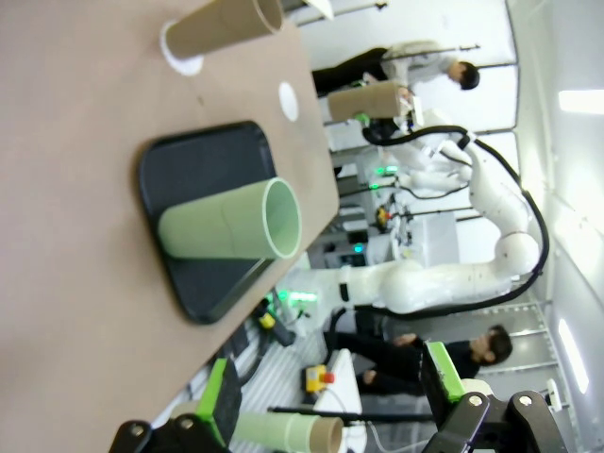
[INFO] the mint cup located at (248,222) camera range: 33.2 centimetres
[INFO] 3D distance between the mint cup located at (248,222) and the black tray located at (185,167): 18.2 centimetres
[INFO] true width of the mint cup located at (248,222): 7.3 centimetres
